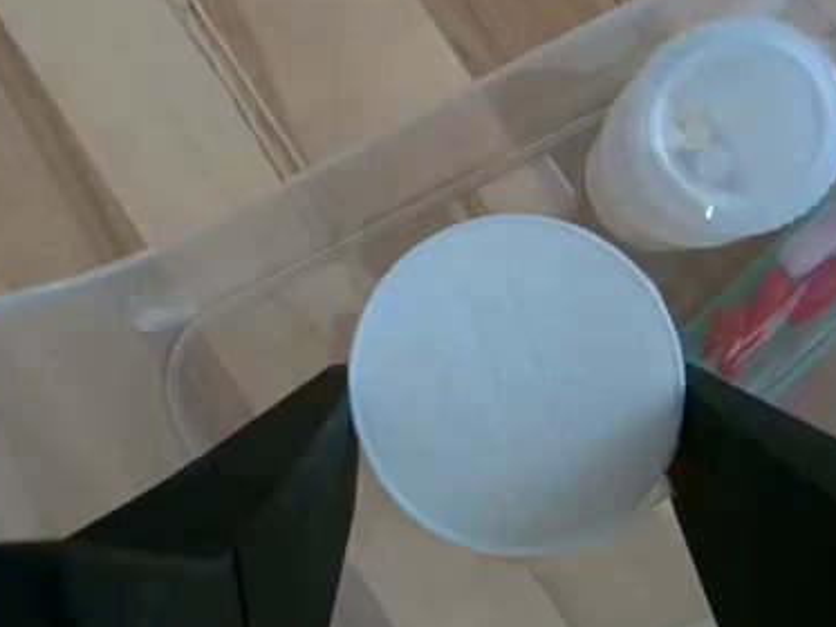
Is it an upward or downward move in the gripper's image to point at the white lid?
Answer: Up.
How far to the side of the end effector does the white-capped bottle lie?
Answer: 0.2 centimetres to the left.
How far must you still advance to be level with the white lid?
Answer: 0.5 centimetres.
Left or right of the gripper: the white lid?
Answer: Right.
